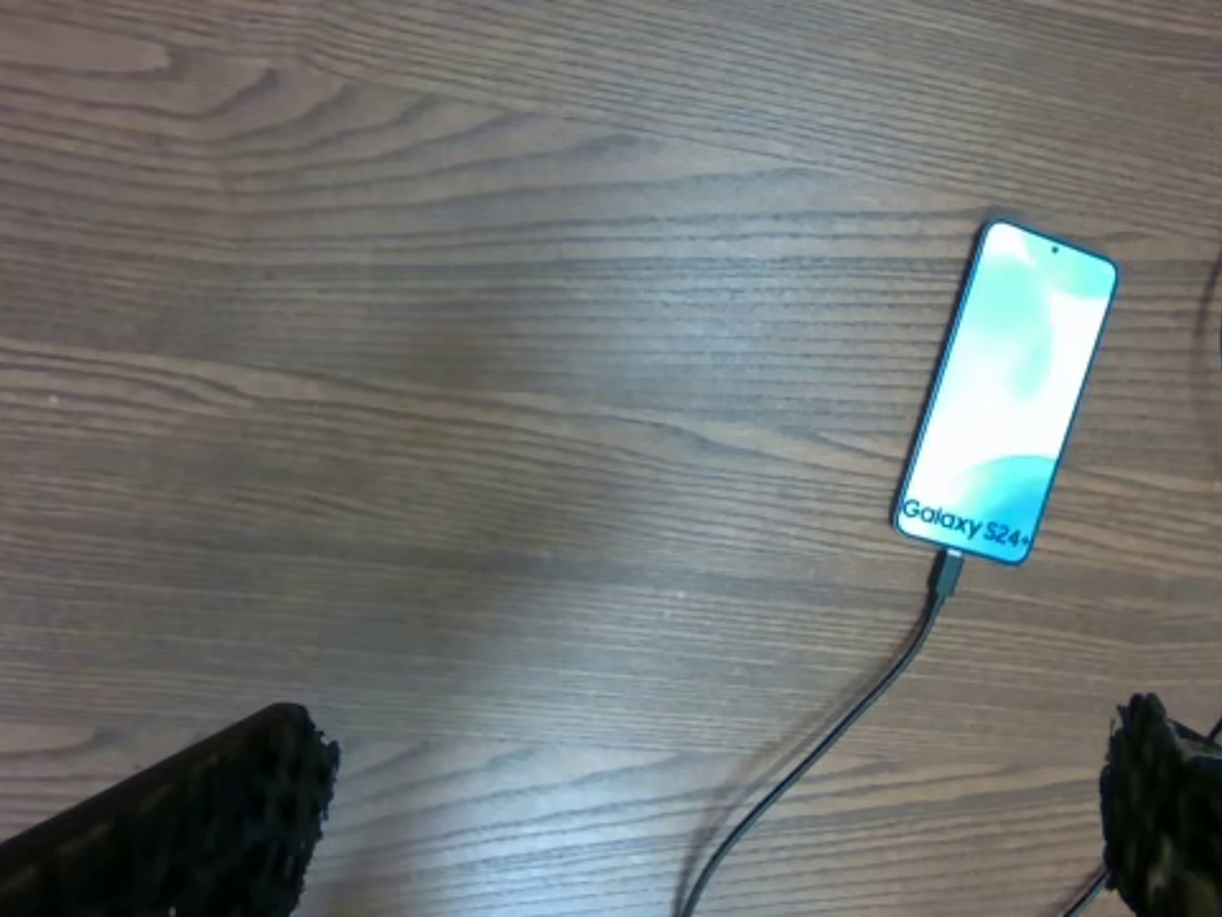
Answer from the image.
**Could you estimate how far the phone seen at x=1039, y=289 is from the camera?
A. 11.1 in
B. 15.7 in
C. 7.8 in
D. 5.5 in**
B

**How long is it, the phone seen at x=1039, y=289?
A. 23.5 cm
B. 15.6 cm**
B

